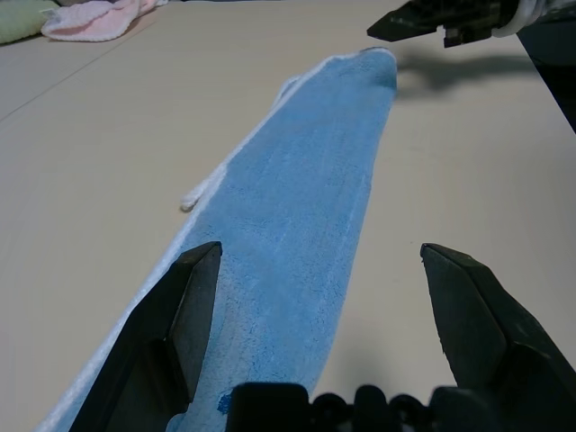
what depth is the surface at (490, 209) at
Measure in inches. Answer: 10
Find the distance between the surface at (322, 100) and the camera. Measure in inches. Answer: 14
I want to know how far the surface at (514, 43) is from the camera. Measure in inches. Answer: 17
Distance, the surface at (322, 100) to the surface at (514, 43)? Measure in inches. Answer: 11
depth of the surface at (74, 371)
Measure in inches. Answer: 7
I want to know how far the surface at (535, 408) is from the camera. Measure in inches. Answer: 3
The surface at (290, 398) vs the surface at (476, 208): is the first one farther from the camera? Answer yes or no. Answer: No.
